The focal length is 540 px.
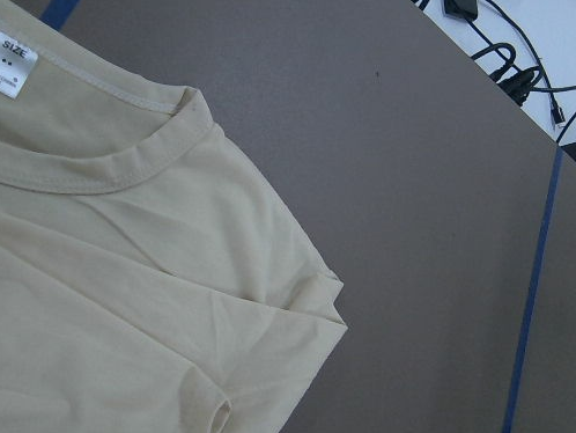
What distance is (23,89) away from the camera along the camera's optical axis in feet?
0.823

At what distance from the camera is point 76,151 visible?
0.260m

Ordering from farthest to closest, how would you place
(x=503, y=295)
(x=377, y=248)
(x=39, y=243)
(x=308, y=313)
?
(x=503, y=295)
(x=377, y=248)
(x=308, y=313)
(x=39, y=243)

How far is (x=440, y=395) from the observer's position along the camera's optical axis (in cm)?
36.8

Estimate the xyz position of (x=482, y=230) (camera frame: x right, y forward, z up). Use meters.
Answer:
(0.153, 0.422, -0.011)

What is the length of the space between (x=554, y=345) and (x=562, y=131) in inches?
13.01

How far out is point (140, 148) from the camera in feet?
0.905

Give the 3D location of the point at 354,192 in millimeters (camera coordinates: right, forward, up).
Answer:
(44, 354, 16)

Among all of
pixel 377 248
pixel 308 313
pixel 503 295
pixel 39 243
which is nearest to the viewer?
pixel 39 243

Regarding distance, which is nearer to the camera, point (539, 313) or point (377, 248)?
point (377, 248)

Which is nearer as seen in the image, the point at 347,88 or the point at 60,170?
the point at 60,170

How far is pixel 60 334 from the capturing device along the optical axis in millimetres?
240

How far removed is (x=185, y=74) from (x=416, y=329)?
0.729 feet

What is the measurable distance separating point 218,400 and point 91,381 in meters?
0.061

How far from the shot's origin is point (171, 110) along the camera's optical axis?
0.956ft

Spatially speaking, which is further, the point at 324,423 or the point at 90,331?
the point at 324,423

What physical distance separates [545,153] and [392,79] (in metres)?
0.190

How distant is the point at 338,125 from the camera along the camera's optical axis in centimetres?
35.6

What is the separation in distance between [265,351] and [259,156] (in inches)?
4.41

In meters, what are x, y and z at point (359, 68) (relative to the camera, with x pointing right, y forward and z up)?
(0.049, 0.375, 0.102)

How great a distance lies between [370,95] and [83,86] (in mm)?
194

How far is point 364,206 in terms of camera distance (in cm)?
35.7

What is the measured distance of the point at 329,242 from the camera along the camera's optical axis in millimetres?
336
